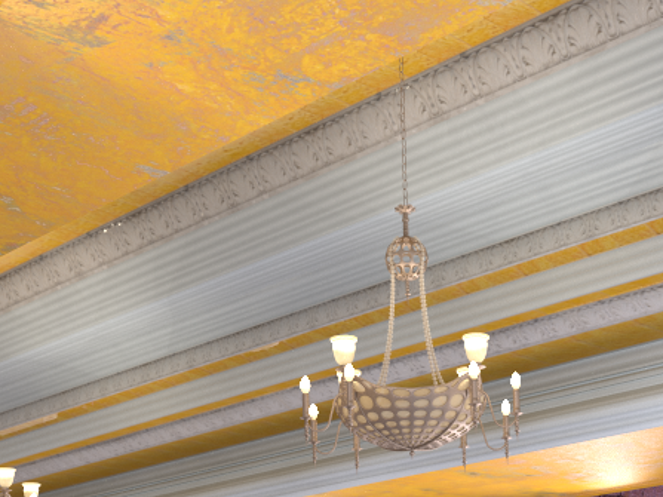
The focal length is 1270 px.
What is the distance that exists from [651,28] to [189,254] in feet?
11.7

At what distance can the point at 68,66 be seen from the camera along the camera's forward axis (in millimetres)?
3171

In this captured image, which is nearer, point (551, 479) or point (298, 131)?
point (298, 131)

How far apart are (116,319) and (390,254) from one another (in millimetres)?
3758

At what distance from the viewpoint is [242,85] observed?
10.6ft

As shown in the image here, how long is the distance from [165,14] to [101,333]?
673 centimetres

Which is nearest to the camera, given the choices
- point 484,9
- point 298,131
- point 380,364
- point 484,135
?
point 484,9

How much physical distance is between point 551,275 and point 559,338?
1.55 ft

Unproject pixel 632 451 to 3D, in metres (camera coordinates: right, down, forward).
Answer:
(1.86, 1.24, 7.68)

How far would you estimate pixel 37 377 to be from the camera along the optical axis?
1038 cm

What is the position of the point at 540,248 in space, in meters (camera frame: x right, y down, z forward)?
(1.13, 0.00, 6.92)

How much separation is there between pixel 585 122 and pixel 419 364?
2.26 metres

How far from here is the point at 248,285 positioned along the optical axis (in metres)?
8.41

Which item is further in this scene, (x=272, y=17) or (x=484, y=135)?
(x=484, y=135)

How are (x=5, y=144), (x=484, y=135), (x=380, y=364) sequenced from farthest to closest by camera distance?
1. (x=380, y=364)
2. (x=484, y=135)
3. (x=5, y=144)

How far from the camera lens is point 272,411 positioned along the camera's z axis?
9.04 meters

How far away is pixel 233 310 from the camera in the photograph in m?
8.69

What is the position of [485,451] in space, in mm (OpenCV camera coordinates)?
(957, 1257, 7851)

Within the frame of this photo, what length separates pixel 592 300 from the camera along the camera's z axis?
6951 millimetres

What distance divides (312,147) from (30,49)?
14.3ft

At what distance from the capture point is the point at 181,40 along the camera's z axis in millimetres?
3052

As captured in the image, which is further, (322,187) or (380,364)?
(380,364)

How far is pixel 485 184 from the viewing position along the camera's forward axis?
690cm
